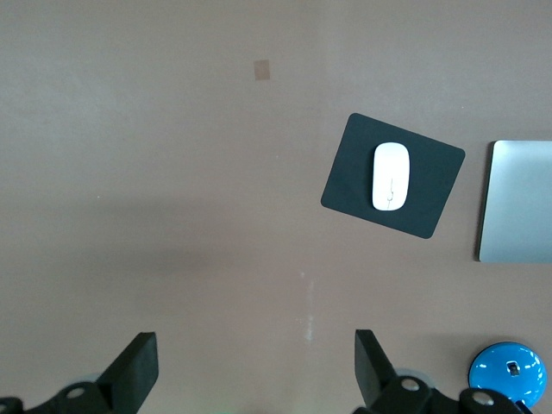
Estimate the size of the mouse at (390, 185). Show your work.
Physical span ≈ 11.2 cm
Opposite edges: (389, 211), (392, 143)
Apparent span = sqrt((392 - 389)^2 + (211 - 143)^2) = 68 px
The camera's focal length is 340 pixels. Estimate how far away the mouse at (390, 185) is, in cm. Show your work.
Distance from the camera = focal length * physical span / apparent span = 340 * 11.2 / 68 = 56.0 cm
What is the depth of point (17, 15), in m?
0.518
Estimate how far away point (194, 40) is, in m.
0.525
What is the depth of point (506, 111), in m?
0.546
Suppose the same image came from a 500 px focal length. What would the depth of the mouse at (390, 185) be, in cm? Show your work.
Distance from the camera = focal length * physical span / apparent span = 500 * 11.2 / 68 = 82.4 cm
